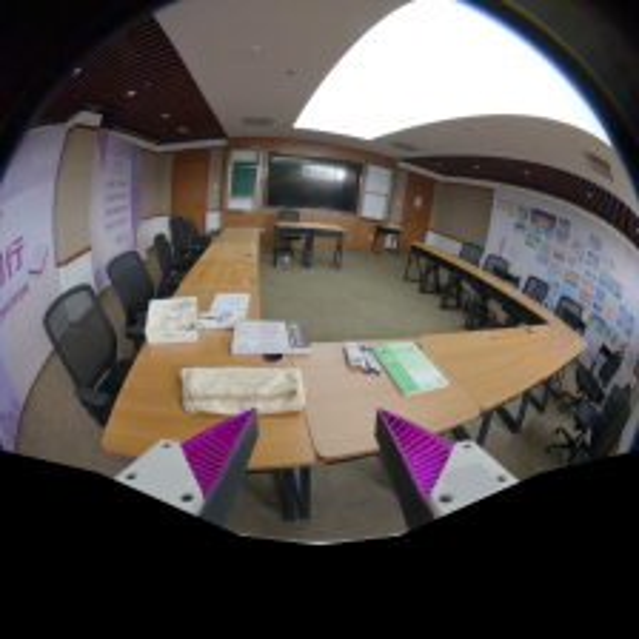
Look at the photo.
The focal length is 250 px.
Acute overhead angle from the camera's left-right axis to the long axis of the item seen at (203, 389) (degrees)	11 degrees
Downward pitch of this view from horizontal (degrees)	28 degrees
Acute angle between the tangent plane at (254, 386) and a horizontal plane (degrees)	6 degrees
